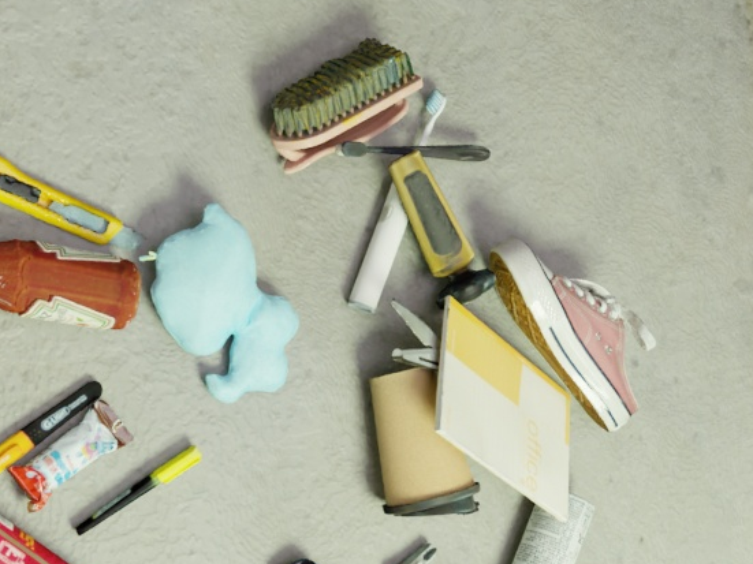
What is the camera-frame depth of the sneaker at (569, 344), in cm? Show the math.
Edges: (500, 244), (635, 414)
Real span parallel to the image plane ≈ 21.2 cm
Apparent span = √((635 - 500)² + (414 - 244)²) = 217 px
Focal length ≈ 1250 px
Distance = focal length · real span / apparent span = 1250 · 21.2 / 217 = 122.1 cm
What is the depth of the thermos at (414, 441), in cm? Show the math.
Edges: (412, 367), (434, 515)
Real span parallel to the image plane ≈ 13.7 cm
Apparent span = √((434 - 412)² + (515 - 367)²) = 150 px
Distance = focal length · real span / apparent span = 1250 · 13.7 / 150 = 114.2 cm
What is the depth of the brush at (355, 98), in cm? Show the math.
Edges: (271, 142), (411, 63)
Real span parallel to the image plane ≈ 14.1 cm
Apparent span = √((411 - 271)² + (142 - 63)²) = 161 px
Distance = focal length · real span / apparent span = 1250 · 14.1 / 161 = 109.5 cm
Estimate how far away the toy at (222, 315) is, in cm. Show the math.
Edges: (176, 232), (274, 392)
Real span parallel to the image plane ≈ 15.9 cm
Apparent span = √((274 - 176)² + (392 - 232)²) = 188 px
Distance = focal length · real span / apparent span = 1250 · 15.9 / 188 = 105.7 cm
